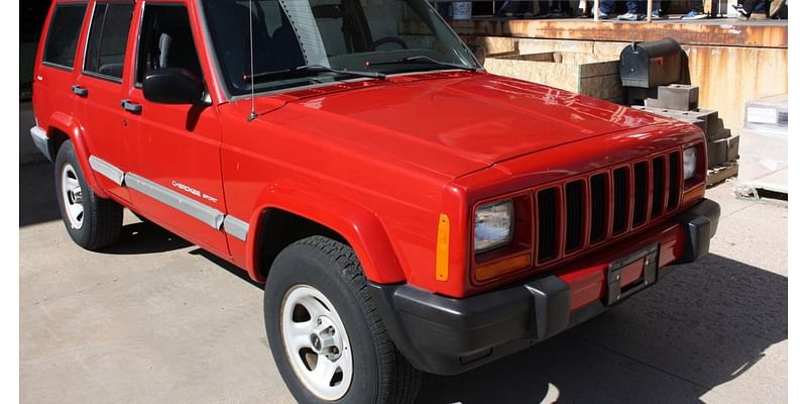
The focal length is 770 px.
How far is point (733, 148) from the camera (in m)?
7.594
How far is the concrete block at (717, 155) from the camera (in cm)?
737.5
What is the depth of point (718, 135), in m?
7.730
